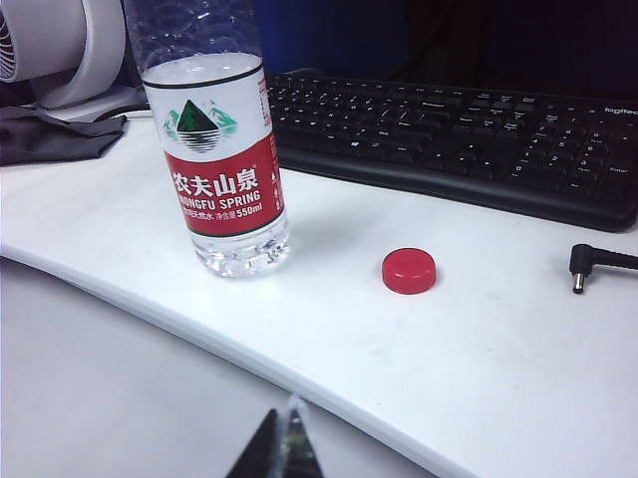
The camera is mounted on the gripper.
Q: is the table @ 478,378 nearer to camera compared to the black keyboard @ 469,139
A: yes
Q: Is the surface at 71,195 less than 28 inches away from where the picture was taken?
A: yes
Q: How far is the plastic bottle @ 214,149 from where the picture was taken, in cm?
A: approximately 24 centimetres
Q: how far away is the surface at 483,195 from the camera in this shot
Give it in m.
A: approximately 0.33 metres
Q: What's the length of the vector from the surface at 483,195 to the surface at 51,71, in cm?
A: approximately 61 centimetres
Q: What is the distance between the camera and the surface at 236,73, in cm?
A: approximately 22 centimetres
